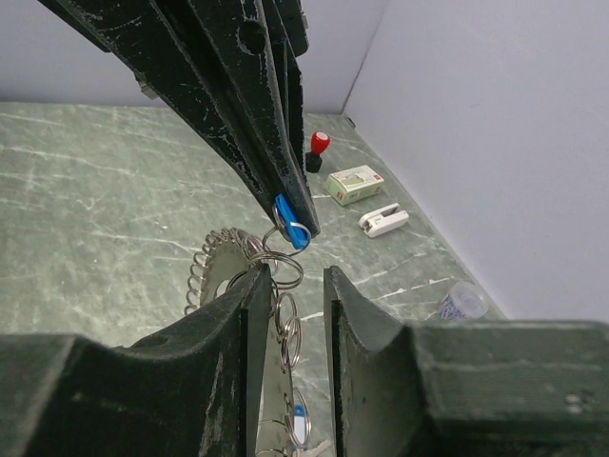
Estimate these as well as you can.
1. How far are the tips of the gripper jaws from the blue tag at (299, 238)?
1.6 centimetres
